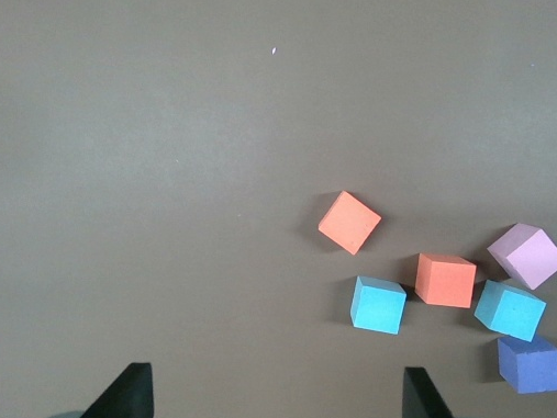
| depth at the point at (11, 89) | 25.2 inches |
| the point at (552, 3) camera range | 22.5 inches |
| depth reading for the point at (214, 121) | 24.4 inches |
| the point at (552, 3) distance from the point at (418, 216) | 13.5 inches |
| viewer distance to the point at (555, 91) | 22.8 inches |
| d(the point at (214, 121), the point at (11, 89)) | 11.6 inches |
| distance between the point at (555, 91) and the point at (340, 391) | 21.2 inches |
